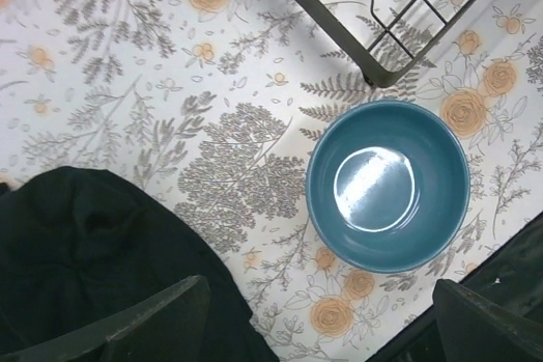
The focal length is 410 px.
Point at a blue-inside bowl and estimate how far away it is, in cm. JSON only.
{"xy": [388, 176], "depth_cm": 31.5}
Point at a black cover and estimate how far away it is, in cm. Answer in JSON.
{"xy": [102, 232], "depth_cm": 29.8}
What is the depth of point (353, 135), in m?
0.29
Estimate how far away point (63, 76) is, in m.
0.34
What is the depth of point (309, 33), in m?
0.34
